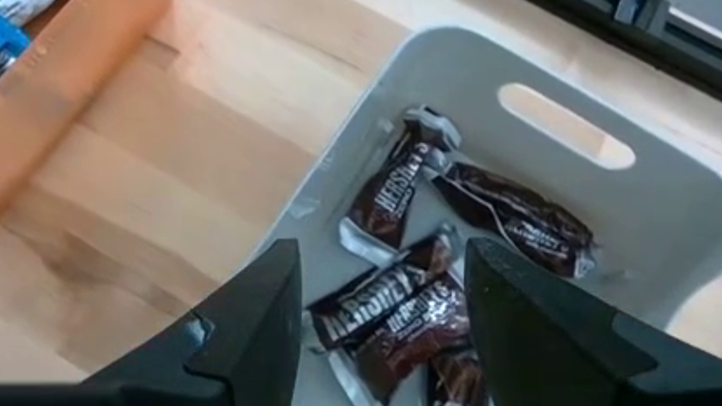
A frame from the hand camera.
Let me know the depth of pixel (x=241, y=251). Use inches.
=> 10.0 in
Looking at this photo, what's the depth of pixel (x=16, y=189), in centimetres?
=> 24.5 cm
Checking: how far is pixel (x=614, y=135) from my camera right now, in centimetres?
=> 21.0 cm
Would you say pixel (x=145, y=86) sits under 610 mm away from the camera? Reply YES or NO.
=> YES
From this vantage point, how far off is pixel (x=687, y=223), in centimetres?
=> 21.4 cm
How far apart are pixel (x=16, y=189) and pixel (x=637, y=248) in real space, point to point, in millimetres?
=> 268 mm
